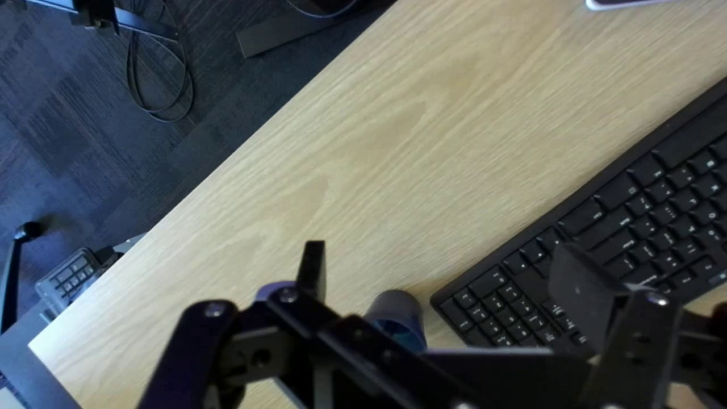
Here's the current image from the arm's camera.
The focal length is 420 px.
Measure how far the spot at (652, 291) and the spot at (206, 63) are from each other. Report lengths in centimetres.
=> 124.2 cm
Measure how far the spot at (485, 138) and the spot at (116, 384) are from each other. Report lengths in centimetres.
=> 57.2 cm
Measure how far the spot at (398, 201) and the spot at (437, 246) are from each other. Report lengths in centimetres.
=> 6.1 cm
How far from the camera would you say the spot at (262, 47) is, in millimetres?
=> 1066 mm
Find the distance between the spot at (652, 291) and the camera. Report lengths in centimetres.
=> 12.0 cm
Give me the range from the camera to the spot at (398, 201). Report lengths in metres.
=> 0.425 m
